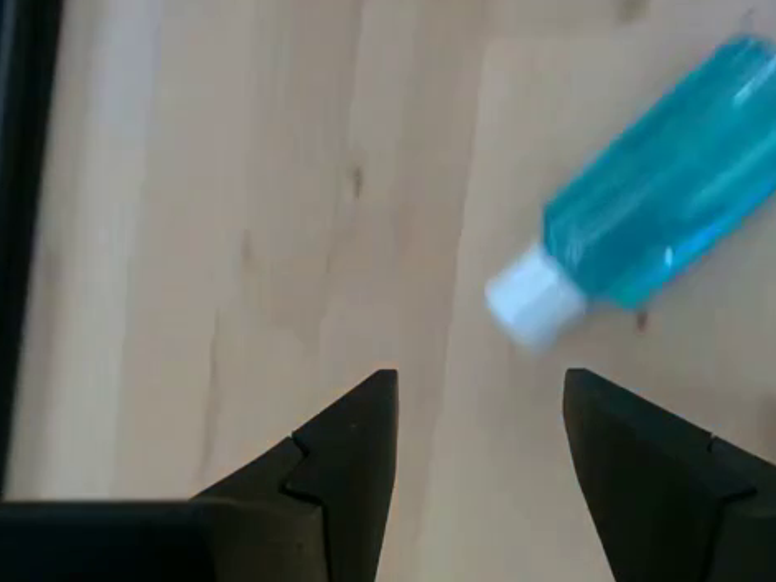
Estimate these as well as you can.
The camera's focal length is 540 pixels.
(1) If you swept your eyes up from the bottom edge of the picture, which of the small blue bottle located at (745, 122) or the white cap located at (536, 302) would you come to first?
Solution: the white cap
(2) If the camera panned right, would the small blue bottle located at (745, 122)'s distance from the centre of the view grow?
Solution: no
(3) If I poke the small blue bottle located at (745, 122) on its left side, will it slide toward the centre of the photo?
Solution: no
